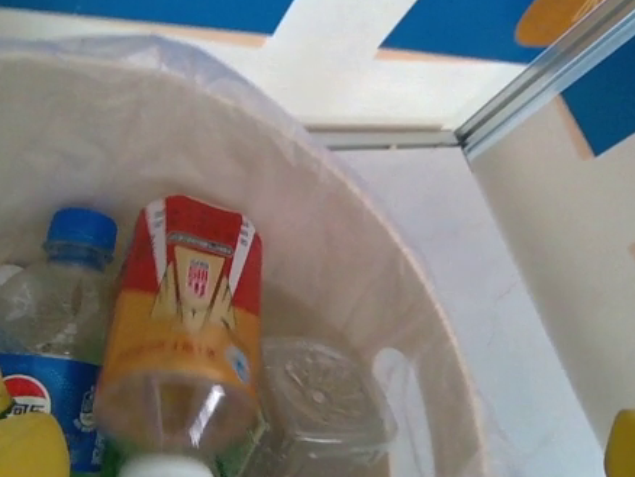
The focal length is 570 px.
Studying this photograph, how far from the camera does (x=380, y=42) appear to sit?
0.570m

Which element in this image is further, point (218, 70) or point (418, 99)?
point (418, 99)

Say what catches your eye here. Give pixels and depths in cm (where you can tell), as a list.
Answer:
- red-labelled bottle (180, 318): 21.7 cm
- blue-capped bottle (57, 289): 25.2 cm
- crumpled clear bottle (318, 405)

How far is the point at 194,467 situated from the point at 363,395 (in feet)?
0.277

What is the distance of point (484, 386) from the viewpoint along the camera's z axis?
0.622 m

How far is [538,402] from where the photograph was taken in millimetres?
650

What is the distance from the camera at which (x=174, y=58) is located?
8.49 inches

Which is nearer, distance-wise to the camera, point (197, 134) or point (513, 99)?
point (197, 134)

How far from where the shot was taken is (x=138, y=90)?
215mm

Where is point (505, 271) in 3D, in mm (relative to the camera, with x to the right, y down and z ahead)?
(239, 42, 722)

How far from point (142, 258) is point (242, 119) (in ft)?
0.228

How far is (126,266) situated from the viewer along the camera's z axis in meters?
0.240

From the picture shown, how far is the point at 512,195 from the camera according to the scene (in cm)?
80.5

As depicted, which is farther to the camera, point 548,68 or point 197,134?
point 548,68

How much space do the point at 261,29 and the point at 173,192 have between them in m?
0.278

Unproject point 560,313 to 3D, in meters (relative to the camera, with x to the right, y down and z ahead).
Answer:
(0.328, 0.102, 0.763)

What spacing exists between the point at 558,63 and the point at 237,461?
656mm

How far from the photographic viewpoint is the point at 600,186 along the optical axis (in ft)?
2.291
